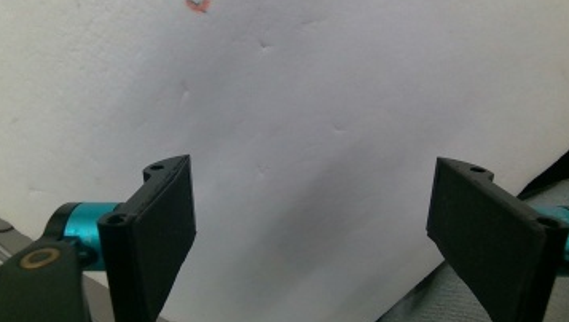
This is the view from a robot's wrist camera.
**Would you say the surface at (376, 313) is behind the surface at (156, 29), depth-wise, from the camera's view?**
Yes.

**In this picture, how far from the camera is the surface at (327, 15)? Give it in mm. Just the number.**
128

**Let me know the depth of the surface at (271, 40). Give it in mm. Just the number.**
132

